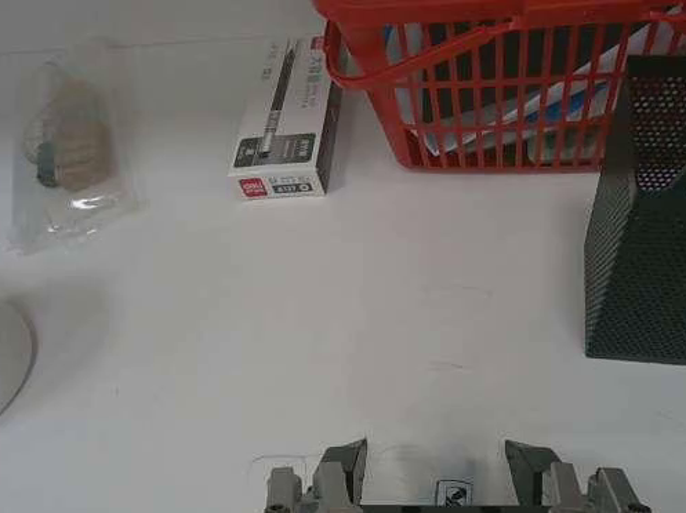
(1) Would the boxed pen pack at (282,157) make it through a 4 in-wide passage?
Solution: Yes
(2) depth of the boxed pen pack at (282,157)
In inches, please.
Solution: 12.8
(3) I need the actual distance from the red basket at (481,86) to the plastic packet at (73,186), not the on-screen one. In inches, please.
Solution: 10.9
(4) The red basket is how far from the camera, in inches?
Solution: 10.3
